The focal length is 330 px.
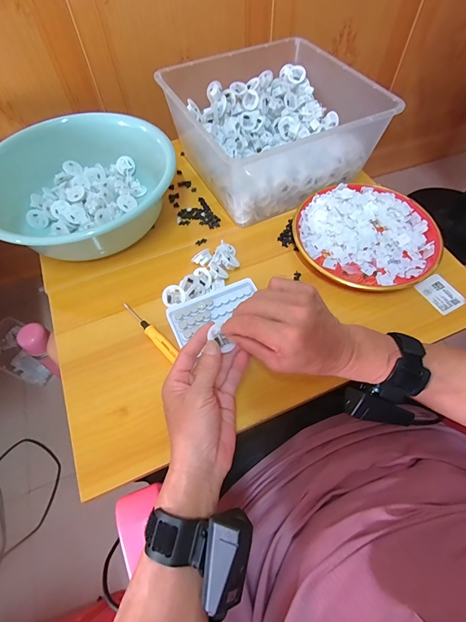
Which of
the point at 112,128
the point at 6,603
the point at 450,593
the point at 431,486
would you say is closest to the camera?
the point at 450,593

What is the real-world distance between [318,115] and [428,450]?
1.821 ft

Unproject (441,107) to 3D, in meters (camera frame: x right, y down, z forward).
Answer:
(0.715, -0.698, 1.116)

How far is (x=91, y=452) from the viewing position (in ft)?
1.187

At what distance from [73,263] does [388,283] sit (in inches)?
18.34

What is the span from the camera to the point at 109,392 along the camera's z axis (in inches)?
15.98

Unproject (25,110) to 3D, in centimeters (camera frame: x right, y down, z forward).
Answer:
(-44.0, -42.3, 69.0)

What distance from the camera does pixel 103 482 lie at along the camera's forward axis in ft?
1.135

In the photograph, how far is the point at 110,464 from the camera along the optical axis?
35.6cm

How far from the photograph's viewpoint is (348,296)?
1.589ft

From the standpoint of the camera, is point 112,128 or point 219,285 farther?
point 112,128

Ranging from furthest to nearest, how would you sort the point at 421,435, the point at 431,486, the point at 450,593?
1. the point at 421,435
2. the point at 431,486
3. the point at 450,593

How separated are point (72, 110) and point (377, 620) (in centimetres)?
93.8

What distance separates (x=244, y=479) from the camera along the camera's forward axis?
39.6cm

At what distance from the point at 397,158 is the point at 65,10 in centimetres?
117.2

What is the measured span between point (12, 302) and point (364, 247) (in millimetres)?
1046

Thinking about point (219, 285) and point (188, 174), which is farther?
point (188, 174)

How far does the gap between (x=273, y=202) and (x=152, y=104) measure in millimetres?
482

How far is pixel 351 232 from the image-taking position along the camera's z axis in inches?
20.28

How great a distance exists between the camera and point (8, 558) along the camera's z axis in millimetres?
697

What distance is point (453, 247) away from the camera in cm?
109.0

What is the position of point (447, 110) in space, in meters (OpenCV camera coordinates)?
(0.751, -0.702, 1.143)

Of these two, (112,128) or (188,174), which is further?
(188,174)
